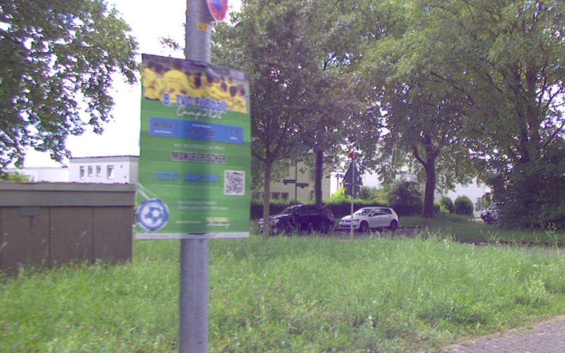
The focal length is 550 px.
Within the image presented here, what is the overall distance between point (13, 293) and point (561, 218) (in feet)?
79.3

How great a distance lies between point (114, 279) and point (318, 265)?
9.29 ft

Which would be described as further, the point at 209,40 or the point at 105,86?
the point at 105,86

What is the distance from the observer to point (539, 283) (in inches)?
275

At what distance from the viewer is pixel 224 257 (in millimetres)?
9468

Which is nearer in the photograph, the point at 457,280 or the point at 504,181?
the point at 457,280

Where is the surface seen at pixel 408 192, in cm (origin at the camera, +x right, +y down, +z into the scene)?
(1174, 148, 5048)

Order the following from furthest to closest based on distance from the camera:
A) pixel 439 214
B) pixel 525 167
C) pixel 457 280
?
1. pixel 439 214
2. pixel 525 167
3. pixel 457 280

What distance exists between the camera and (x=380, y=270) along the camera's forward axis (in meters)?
6.70

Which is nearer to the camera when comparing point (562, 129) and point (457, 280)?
point (457, 280)

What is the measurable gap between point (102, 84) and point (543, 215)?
20473mm

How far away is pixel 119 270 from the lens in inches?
302

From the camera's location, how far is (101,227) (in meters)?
29.0

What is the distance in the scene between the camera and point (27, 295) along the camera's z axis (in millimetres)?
6389

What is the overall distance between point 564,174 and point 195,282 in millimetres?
21945

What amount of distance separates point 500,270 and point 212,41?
5.55 meters

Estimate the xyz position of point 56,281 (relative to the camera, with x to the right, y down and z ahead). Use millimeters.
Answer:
(-2774, 1252, 7045)

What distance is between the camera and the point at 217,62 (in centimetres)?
337

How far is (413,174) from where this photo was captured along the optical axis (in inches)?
2368

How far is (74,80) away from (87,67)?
123cm

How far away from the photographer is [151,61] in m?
3.18

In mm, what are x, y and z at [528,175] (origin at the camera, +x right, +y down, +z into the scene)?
(11685, -61, 25322)

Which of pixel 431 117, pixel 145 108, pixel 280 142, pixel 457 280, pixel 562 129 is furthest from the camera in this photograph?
pixel 431 117
